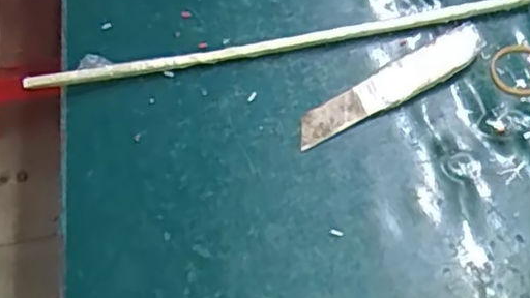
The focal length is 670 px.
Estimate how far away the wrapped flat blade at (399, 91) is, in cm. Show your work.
Opposite edges: (301, 135), (480, 37)
True size ~ 10.1 cm
Apparent size = sqrt((480 - 301)**2 + (135 - 37)**2) = 204 px
Distance = focal length * true size / apparent size = 670 * 10.1 / 204 = 33.2 cm
